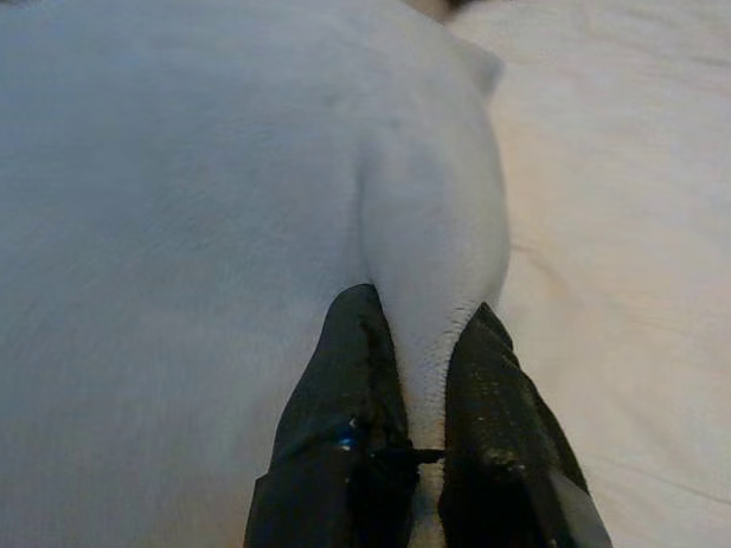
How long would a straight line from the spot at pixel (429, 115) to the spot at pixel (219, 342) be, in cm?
7.9 centimeters
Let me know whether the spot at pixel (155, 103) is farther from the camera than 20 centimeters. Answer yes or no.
No
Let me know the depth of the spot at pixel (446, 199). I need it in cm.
9.6 centimeters
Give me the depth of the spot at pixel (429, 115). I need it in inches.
5.0 inches
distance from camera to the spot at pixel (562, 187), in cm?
42.9 centimeters
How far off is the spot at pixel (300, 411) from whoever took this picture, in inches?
2.6 inches
